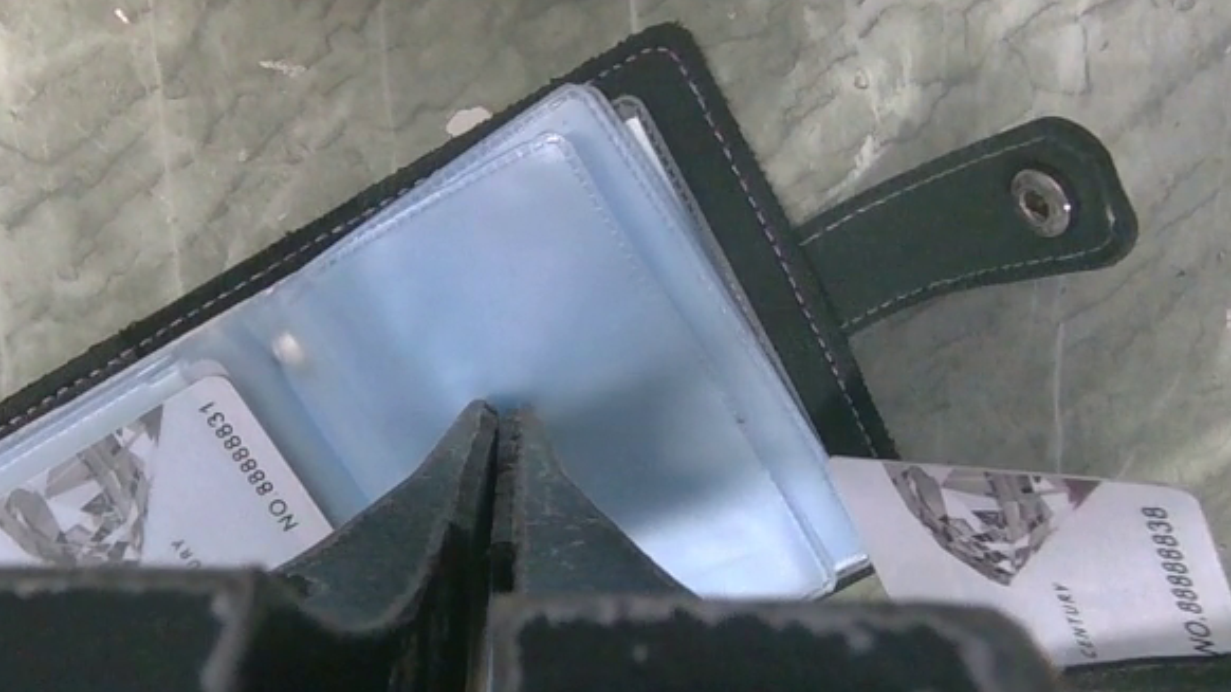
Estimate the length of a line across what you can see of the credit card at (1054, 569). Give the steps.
Real span ≈ 4.9 cm
Edge pixels: (872, 555), (1228, 583)
Apparent span = √((1228 - 872)² + (583 - 555)²) = 357 px
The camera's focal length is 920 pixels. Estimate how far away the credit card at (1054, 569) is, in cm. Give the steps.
Distance from the camera = focal length · real span / apparent span = 920 · 4.9 / 357 = 12.6 cm
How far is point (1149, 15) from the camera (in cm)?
15.0
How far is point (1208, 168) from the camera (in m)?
0.158
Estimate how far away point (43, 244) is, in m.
0.143
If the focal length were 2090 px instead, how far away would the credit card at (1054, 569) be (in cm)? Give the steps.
Distance from the camera = focal length · real span / apparent span = 2090 · 4.9 / 357 = 28.7 cm
